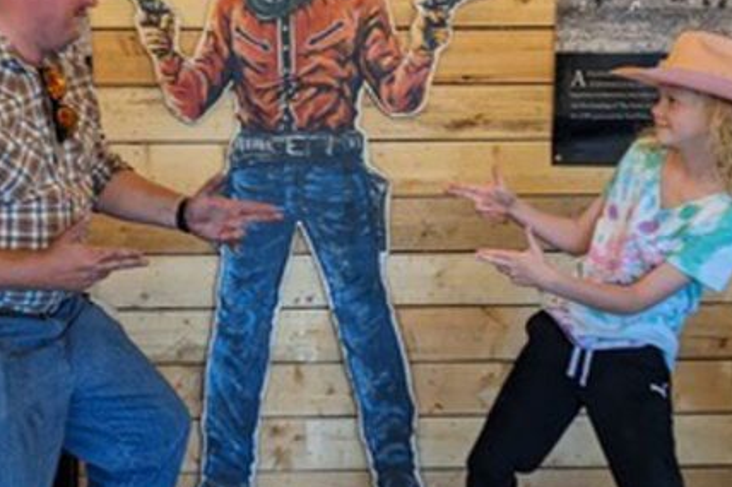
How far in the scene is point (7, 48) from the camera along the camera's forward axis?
264 centimetres

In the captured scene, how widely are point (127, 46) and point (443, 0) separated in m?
0.79

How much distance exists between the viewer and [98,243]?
12.5 feet

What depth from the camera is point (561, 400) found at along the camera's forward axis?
2931mm

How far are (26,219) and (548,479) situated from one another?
6.07 ft

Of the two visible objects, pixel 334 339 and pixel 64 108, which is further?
pixel 334 339

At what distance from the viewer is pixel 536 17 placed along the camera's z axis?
3809mm

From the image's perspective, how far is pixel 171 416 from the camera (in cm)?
300

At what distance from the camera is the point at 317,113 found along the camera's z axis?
3.77 meters

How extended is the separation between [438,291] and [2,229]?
1514 millimetres

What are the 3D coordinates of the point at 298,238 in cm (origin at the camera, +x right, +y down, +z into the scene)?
(-17, -1, 385)

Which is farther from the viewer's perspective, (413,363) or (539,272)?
(413,363)

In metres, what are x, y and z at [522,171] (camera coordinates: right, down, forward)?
(0.40, -0.18, 3.86)

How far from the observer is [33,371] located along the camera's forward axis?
270cm

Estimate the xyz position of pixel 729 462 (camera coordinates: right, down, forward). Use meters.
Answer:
(0.96, 0.58, 4.03)

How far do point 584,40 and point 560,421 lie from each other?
3.99 ft

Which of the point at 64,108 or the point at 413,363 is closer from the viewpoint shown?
the point at 64,108

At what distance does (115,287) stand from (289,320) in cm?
45

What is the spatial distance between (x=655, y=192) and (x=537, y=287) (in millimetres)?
321

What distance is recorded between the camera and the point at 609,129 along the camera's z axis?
3847 mm

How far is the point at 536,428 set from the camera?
294 centimetres
